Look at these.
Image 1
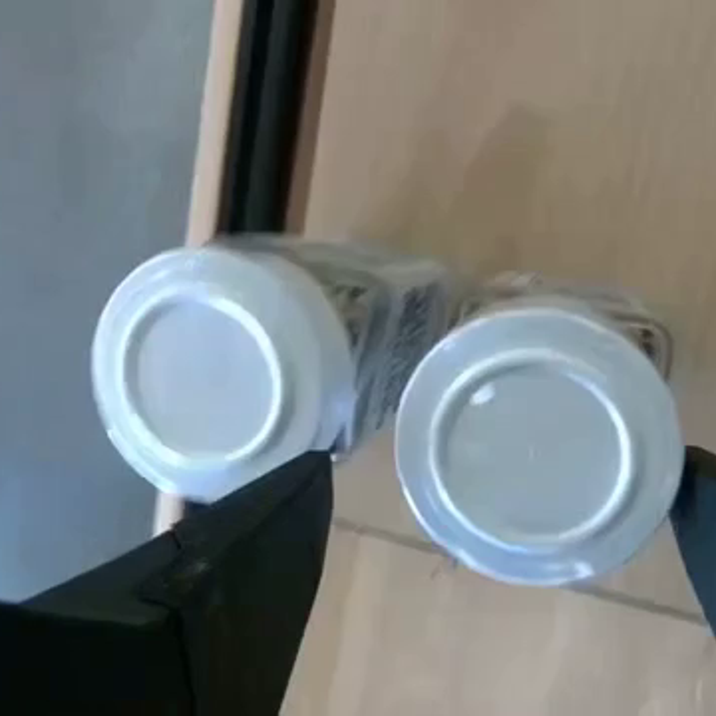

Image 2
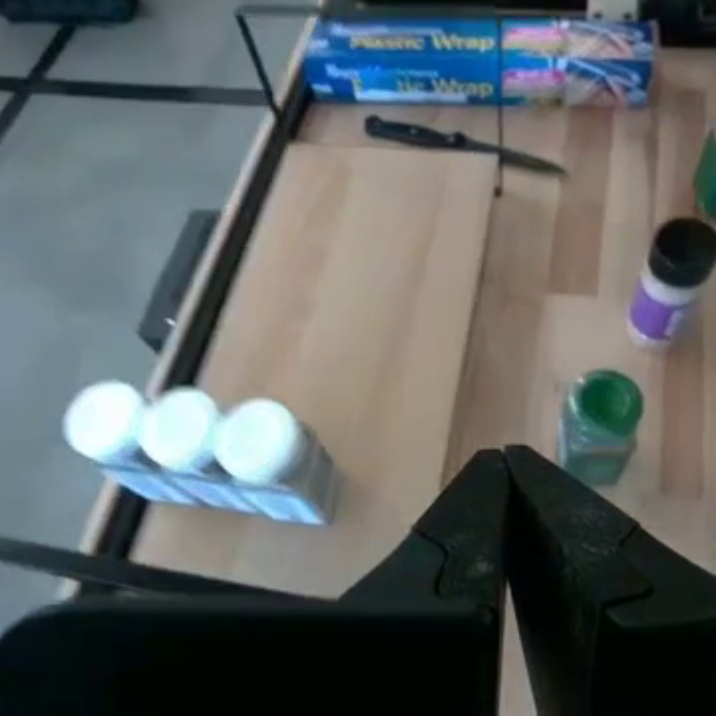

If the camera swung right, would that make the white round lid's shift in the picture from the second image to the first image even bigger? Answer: no
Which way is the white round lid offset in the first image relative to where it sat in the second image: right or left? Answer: right
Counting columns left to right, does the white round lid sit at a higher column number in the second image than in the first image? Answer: no
